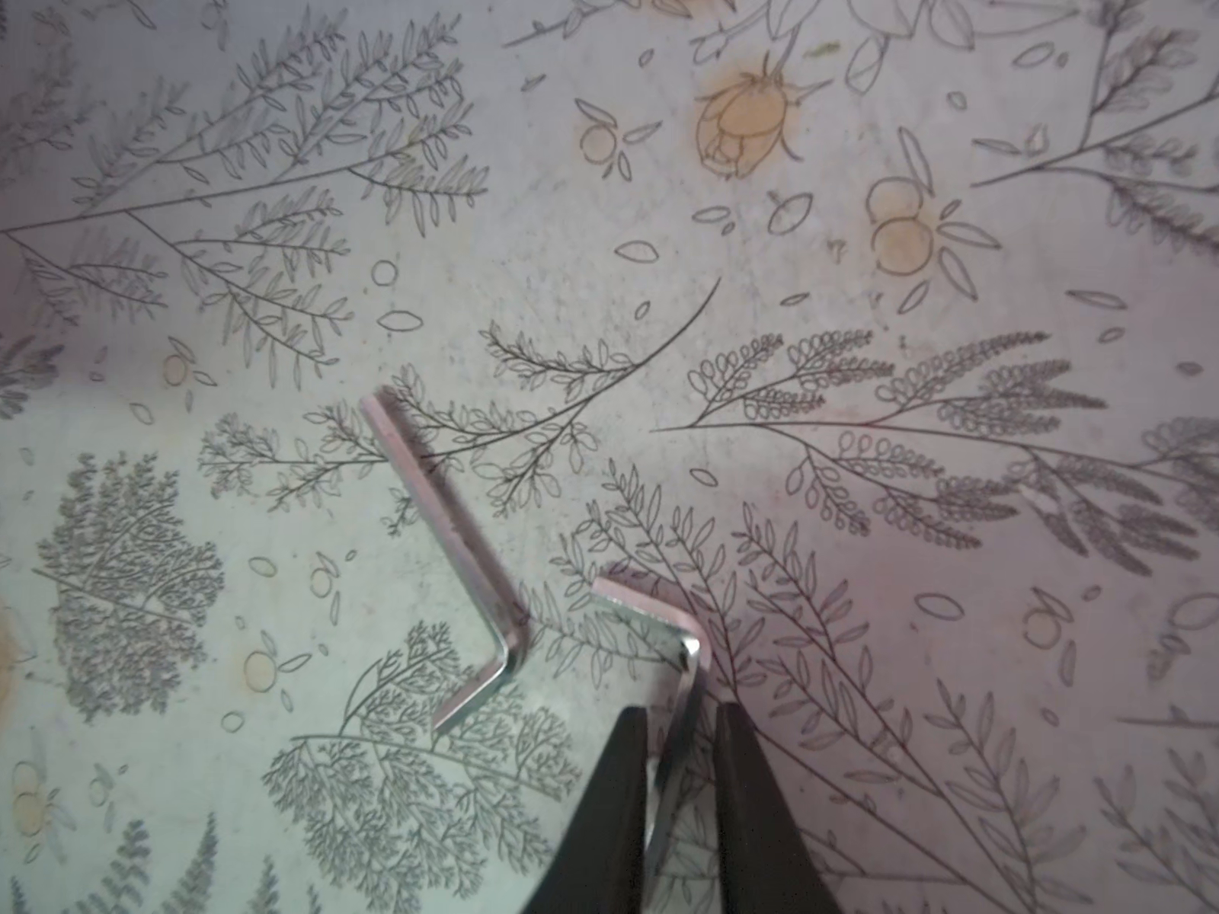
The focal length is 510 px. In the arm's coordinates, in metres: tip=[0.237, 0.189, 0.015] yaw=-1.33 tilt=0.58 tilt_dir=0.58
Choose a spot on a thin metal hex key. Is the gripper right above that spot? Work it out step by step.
Thin metal hex key: at (448, 522)
Going straight down, the gripper lands at: (681, 725)
Offset right in the picture ≈ -0.051 m
Offset up in the picture ≈ 0.037 m
Picture right, in the arm's axes = (cos(yaw), sin(yaw)) = (cos(-1.33), sin(-1.33)) = (0.238, -0.971)
Picture up, in the arm's axes = (-sin(yaw), cos(yaw)) = (0.971, 0.238)
Move = offset right × picture right + offset up × picture up = -0.051 × (0.238, -0.971) + 0.037 × (0.971, 0.238) = (0.024, 0.058) m
Target = tip + move = (0.237, 0.189) + (0.024, 0.058) = (0.261, 0.247) m
Distance to move = √(0.024² + 0.058²) = 0.063 m
Lined up (within 0.02 m)? 0.063 ≥ 0.02, so no
